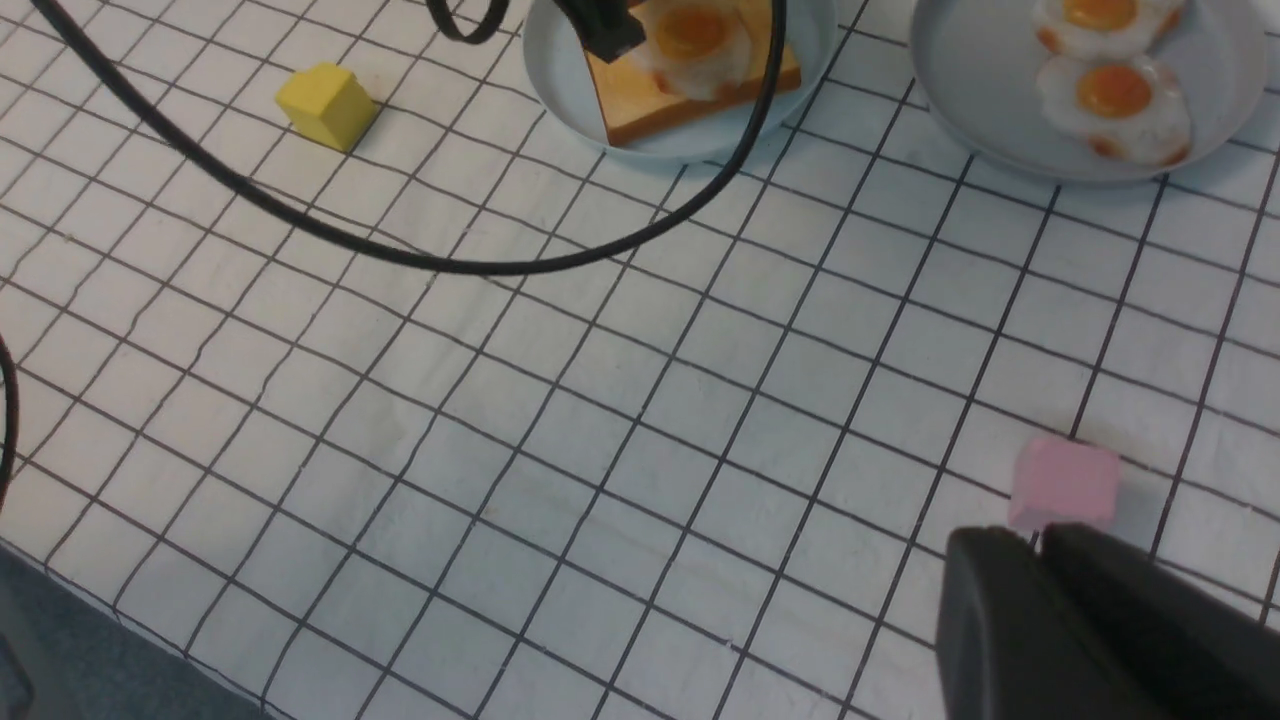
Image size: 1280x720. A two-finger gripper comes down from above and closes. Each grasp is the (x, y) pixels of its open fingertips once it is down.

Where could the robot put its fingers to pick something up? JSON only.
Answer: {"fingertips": [[327, 158], [374, 88]]}

